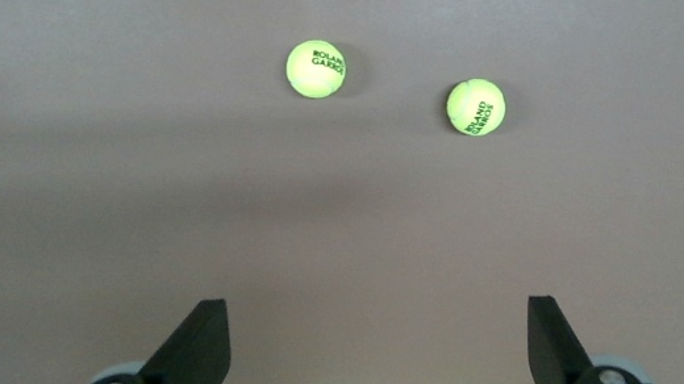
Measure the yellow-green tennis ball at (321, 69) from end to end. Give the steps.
Real size: about 6.6 cm
Endpoints: (287, 69), (345, 69)
Size in pixels = 345 - 287 = 58 px
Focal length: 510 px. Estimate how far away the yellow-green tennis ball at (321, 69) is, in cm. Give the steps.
Depth = focal length * real size / size in pixels = 510 * 6.6 / 58 = 58.0 cm
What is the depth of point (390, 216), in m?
0.669
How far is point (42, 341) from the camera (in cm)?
68.2
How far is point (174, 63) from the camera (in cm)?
63.1
